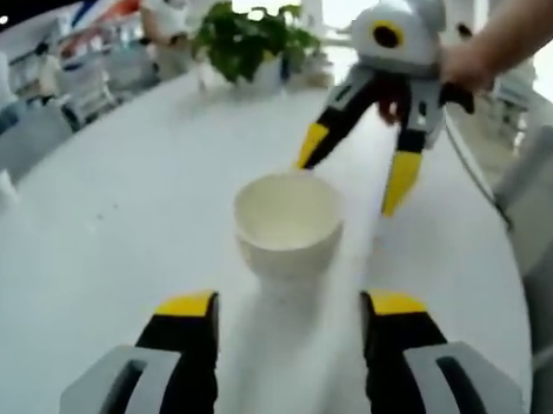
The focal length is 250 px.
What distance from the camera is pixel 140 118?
67.7 cm

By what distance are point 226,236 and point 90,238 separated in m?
0.22

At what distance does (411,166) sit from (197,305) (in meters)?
0.17

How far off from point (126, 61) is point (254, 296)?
288.2 centimetres

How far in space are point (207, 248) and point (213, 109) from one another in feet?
1.59

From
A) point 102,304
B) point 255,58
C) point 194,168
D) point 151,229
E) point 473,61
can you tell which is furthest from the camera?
point 255,58

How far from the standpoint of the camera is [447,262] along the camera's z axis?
23.5 cm

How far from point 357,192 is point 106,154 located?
572mm

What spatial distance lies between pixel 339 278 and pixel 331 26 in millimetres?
5307

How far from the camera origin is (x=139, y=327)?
208 mm

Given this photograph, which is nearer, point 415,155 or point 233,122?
point 415,155

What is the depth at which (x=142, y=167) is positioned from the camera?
1.438ft

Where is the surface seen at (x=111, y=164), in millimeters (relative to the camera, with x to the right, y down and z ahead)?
(-372, -88, 468)

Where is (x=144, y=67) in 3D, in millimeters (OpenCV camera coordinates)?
(-1471, -1485, 2149)

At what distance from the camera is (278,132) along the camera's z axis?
0.50 meters

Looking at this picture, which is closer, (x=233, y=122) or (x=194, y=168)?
(x=194, y=168)

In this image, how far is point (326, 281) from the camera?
243mm

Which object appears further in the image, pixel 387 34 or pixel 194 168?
pixel 194 168

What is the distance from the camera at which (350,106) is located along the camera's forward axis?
0.21 m

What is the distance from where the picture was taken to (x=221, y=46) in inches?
22.98

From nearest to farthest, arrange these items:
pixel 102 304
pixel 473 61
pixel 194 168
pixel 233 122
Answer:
pixel 473 61 < pixel 102 304 < pixel 194 168 < pixel 233 122

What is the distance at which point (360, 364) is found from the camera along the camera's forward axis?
17.6 cm

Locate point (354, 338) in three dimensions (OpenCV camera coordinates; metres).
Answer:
(0.068, 0.118, 0.195)
